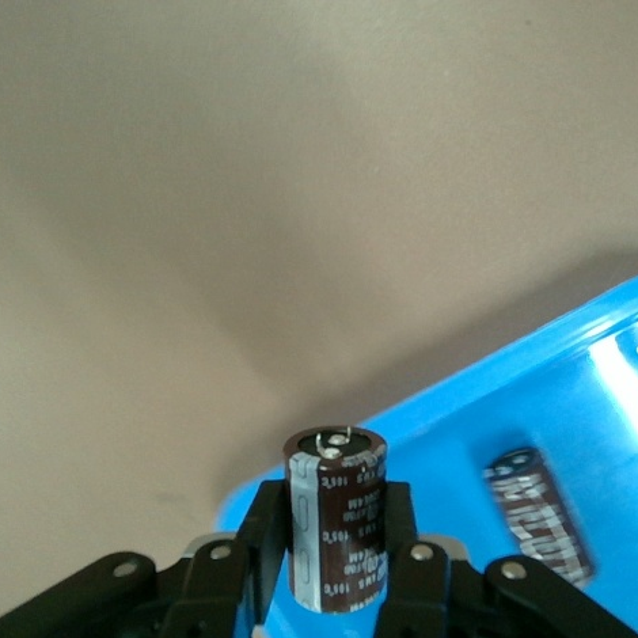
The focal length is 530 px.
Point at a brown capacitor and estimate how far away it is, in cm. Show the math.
Location: (335, 523)
Opposite edges: (335, 426), (335, 612)
Apparent size = 612 - 426 = 186 px
True size: about 5.2 cm
Distance = focal length * true size / apparent size = 530 * 5.2 / 186 = 14.8 cm
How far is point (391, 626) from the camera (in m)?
0.087
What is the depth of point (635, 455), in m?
0.248
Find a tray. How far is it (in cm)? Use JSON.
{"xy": [634, 543], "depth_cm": 25.5}
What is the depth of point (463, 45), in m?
0.232
